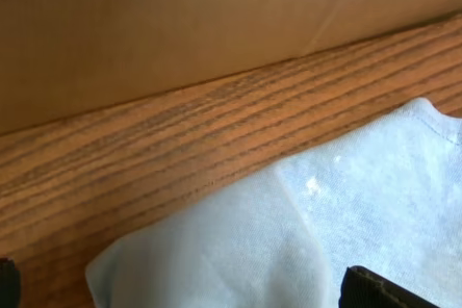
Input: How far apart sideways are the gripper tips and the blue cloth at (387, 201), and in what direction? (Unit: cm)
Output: Just about 9.9 cm right.
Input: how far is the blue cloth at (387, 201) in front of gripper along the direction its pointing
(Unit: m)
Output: 0.066 m forward.
